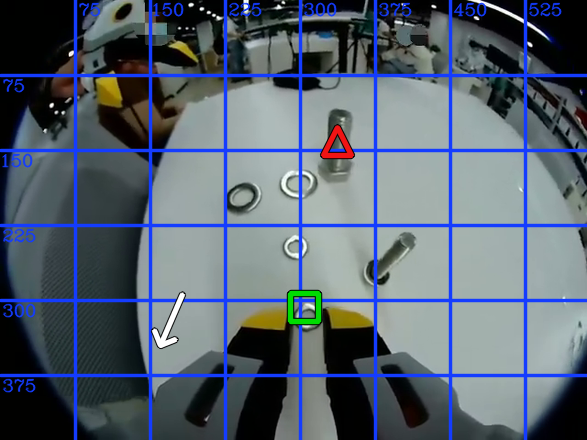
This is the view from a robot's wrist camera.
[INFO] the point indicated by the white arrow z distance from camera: 4.2 inches
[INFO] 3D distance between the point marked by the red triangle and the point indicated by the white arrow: 9.0 inches
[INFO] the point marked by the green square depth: 4.9 inches
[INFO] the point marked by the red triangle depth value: 5.9 inches
